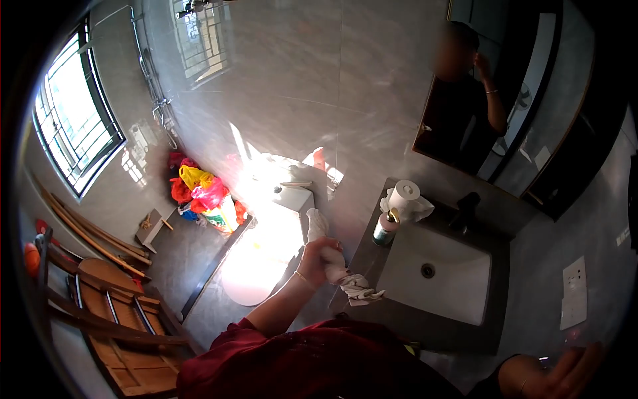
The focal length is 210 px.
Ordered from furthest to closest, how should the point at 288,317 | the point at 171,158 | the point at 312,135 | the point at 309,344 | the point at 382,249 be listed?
the point at 171,158
the point at 312,135
the point at 382,249
the point at 288,317
the point at 309,344

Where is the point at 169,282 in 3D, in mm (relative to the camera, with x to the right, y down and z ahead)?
(-1445, 717, 1301)

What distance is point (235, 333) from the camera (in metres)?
0.27

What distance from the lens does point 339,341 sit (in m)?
0.25

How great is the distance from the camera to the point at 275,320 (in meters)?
0.34

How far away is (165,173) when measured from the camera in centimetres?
157.5

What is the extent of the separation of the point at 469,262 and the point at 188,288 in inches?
75.19

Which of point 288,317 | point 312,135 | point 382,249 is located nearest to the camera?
point 288,317

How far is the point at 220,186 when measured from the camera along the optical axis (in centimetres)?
147.5

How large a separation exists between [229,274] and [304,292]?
883mm

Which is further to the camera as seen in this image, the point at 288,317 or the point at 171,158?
the point at 171,158

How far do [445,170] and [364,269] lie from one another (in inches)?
15.18

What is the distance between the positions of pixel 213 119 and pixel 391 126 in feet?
3.05

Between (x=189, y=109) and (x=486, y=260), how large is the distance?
5.809ft

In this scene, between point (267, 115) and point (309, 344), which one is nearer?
point (309, 344)

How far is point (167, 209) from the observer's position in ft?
5.25

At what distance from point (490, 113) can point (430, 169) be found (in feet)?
1.40

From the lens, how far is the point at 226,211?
151.8 cm

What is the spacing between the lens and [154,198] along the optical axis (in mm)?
1509

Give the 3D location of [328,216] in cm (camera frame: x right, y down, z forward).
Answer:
(-1.8, 8.6, 119.5)

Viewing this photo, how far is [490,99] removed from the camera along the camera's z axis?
1.822 ft

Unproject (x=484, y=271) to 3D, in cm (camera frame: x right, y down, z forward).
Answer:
(61.0, 27.6, 61.3)

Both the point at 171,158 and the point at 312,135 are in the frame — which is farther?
the point at 171,158
